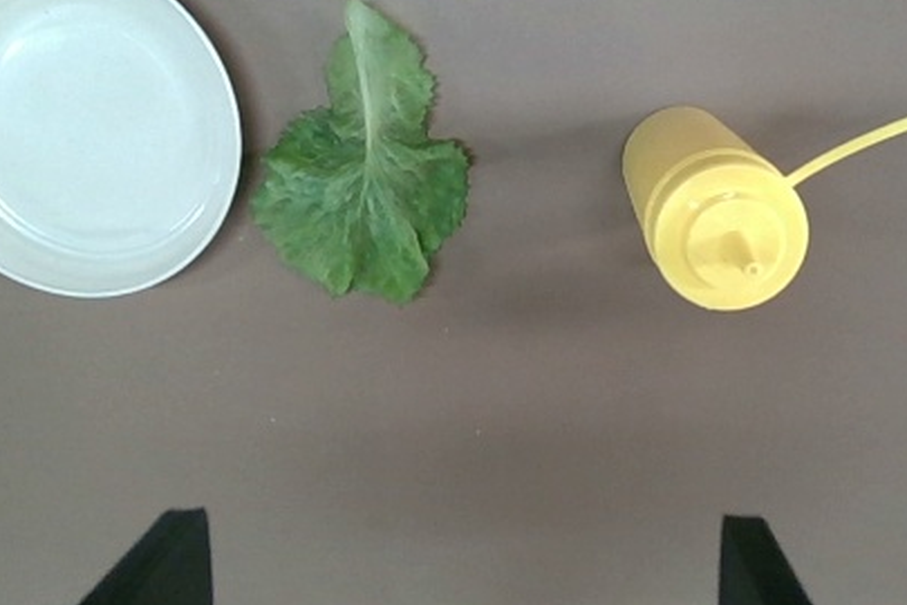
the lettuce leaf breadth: 111 mm
